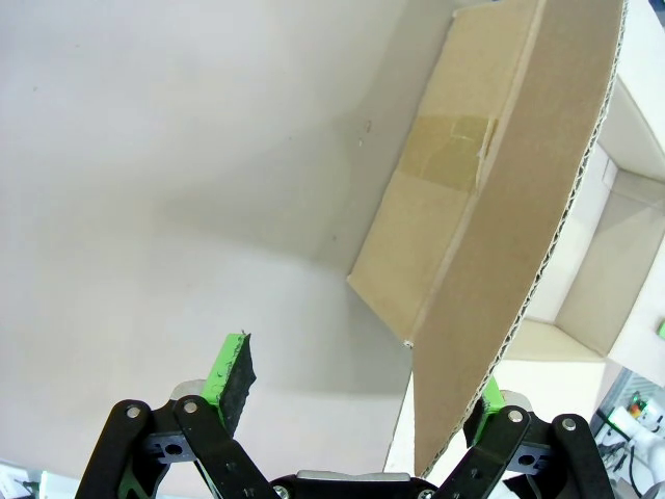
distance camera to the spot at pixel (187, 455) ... 0.09 m
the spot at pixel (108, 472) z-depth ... 0.06 m
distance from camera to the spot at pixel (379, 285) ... 0.26 m
